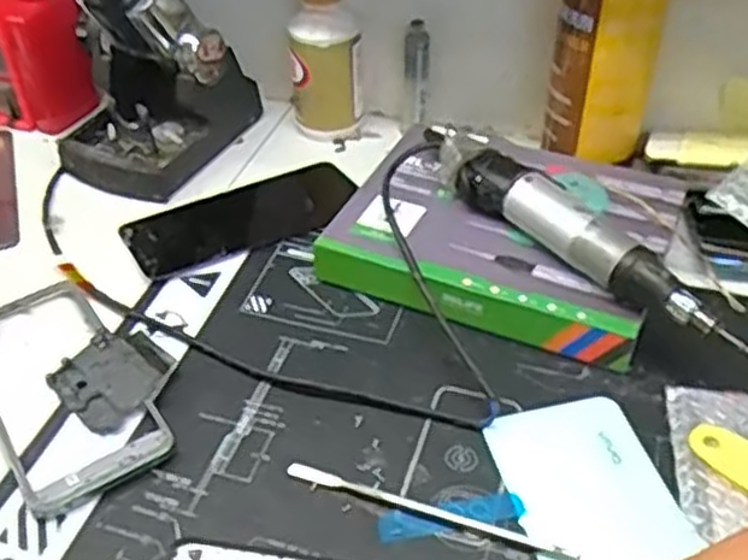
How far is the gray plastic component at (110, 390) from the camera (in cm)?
47.8
